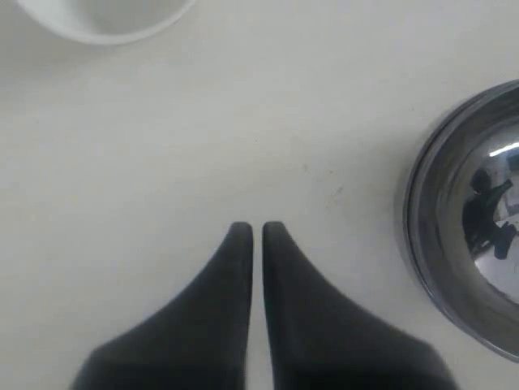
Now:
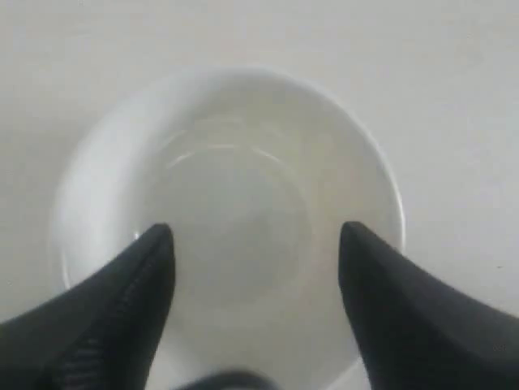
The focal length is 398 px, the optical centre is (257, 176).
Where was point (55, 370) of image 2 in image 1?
on the gripper
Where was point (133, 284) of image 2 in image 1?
on the gripper
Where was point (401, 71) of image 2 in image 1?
out of view
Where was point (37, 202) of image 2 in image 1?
out of view
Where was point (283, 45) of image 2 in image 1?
out of view
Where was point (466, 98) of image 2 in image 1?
out of view
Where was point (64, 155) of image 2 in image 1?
out of view
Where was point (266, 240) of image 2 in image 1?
out of view
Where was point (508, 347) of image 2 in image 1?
on the gripper
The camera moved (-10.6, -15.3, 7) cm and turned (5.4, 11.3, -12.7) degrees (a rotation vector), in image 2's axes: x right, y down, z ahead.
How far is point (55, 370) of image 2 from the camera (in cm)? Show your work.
In image 1: it moves with the camera, so can't triangulate
Depth: about 6.0 cm
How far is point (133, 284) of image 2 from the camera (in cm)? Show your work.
In image 1: it moves with the camera, so can't triangulate
Depth: about 9.5 cm
